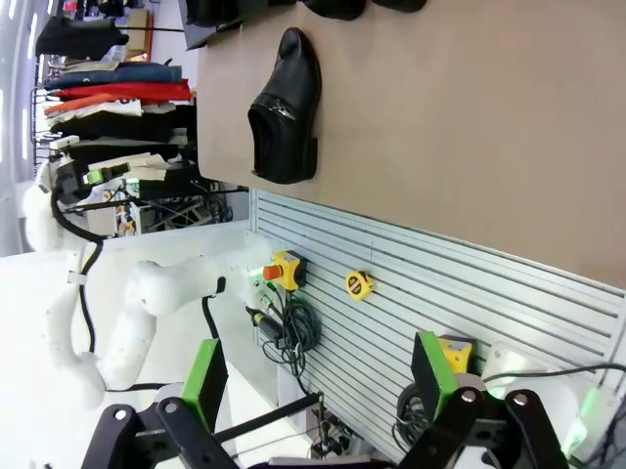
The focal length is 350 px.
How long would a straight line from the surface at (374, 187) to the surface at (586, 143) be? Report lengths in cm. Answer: 30 cm
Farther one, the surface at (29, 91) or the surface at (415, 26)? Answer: the surface at (29, 91)
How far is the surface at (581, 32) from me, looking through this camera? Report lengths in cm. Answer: 23 cm
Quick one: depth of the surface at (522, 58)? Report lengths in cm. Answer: 29 cm
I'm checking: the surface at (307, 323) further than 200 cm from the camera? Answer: no
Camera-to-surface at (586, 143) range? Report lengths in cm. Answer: 26 cm
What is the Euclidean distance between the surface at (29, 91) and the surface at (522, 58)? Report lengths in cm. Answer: 489 cm
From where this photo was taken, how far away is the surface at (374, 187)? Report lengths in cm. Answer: 50 cm
